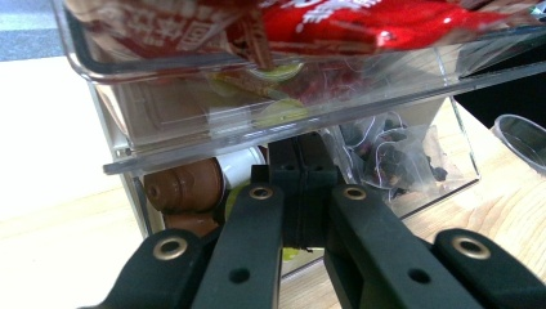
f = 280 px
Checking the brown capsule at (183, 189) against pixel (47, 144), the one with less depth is the brown capsule at (183, 189).
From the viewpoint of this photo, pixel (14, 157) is 24.4 cm away.
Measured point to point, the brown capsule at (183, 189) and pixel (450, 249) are 14.2 cm apart.
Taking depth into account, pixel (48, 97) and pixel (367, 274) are 35.3 cm apart.
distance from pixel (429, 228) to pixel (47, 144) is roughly 38.5 cm
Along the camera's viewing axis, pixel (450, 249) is 5.7 cm out.
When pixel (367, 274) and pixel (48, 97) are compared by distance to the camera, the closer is pixel (367, 274).
